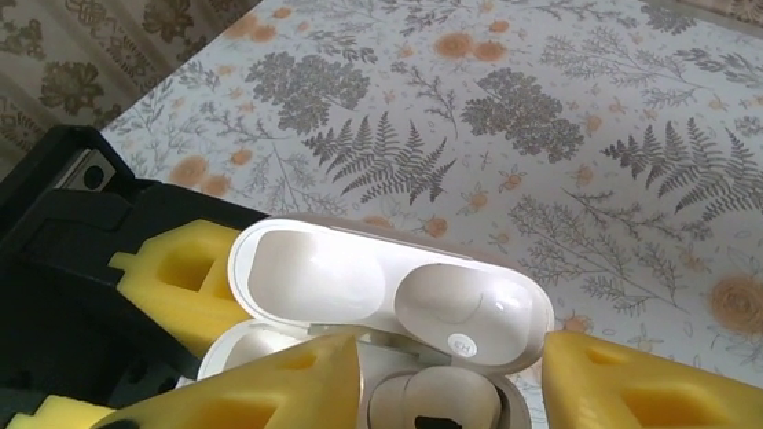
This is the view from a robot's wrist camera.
Starting your eye at the case lid in the image and moving it to the earbud located at (437, 414), does your gaze move left or right?
right
If I nudge the case lid away from the earbud located at (437, 414), which way does it travel in the photo, left or right?
left
